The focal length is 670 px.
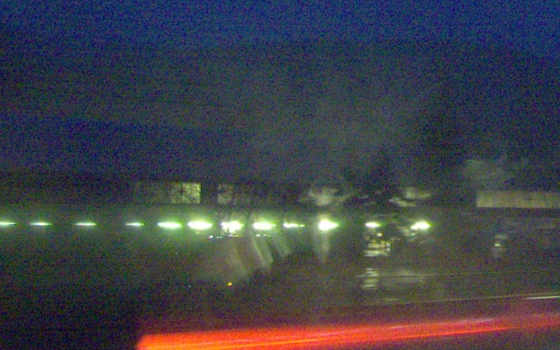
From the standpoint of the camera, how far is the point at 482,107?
8.25ft

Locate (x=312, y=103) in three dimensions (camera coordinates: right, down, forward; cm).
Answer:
(11, -23, 225)

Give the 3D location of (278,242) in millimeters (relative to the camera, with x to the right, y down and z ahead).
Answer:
(-2, 212, 2235)

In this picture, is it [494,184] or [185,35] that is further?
[494,184]

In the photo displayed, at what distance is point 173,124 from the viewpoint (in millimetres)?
2212

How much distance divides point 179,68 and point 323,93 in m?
0.47

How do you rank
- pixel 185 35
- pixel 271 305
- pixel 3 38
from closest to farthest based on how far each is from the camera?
pixel 3 38 → pixel 185 35 → pixel 271 305

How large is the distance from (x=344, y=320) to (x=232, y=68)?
859 mm

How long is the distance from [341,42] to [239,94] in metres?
0.38

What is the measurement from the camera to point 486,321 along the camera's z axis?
2341 millimetres

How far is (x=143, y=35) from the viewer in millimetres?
2085

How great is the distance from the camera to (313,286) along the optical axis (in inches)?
105

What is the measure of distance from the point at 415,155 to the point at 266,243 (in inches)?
25.6

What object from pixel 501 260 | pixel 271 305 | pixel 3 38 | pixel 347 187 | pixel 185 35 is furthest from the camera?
pixel 271 305

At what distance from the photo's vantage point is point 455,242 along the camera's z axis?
241cm

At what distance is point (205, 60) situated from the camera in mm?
2163

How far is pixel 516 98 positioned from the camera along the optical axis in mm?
2472

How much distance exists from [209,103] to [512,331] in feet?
4.35

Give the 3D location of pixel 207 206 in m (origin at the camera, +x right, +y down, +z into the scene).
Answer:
(-0.20, 0.09, 2.09)

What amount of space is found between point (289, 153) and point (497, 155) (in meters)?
0.89

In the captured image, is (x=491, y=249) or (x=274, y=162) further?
(x=491, y=249)

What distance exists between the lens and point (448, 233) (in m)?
2.25
